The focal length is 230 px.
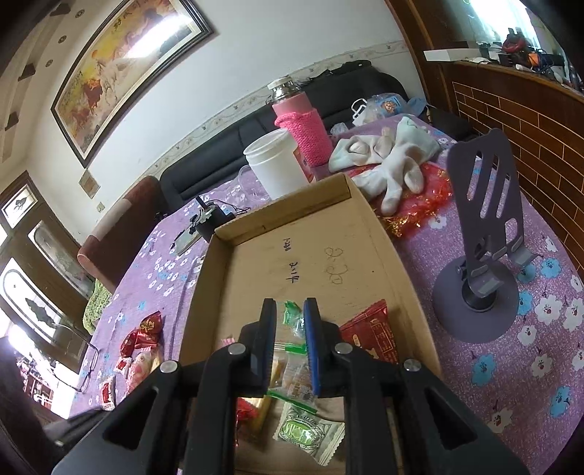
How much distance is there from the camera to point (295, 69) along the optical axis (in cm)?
115.9

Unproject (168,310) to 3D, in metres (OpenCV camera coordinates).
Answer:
(-0.195, 0.103, 0.312)

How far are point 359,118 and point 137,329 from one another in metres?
1.259

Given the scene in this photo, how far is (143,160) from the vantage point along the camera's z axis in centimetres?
159.0

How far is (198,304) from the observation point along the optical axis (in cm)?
23.7

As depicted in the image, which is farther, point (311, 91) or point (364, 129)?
point (311, 91)

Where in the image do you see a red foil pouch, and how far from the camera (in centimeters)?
(372,336), 13.5 centimeters

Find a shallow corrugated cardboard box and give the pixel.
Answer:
(372,234)

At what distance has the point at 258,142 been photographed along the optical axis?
0.346m

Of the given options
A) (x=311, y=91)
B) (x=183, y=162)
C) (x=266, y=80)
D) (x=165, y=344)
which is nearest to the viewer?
(x=165, y=344)

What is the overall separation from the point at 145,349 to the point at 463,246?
0.407 meters

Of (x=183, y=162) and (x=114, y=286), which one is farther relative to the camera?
(x=183, y=162)

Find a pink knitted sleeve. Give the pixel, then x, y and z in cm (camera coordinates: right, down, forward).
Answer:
(303, 135), at (2.4, -19.7, 36.8)

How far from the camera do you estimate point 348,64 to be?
3.399 feet

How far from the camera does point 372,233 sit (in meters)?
0.214

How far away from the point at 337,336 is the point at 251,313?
0.512 ft

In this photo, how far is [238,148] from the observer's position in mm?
1312

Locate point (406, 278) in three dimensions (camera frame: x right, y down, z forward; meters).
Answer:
(0.078, 0.022, 0.135)

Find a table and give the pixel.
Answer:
[548, 365]

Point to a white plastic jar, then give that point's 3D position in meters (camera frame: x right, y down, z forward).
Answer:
(274,164), at (-0.023, -0.120, 0.318)

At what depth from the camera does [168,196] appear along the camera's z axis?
1.540 m

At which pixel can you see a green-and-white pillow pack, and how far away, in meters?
(307, 435), 0.104 meters

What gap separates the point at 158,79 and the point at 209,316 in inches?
72.58
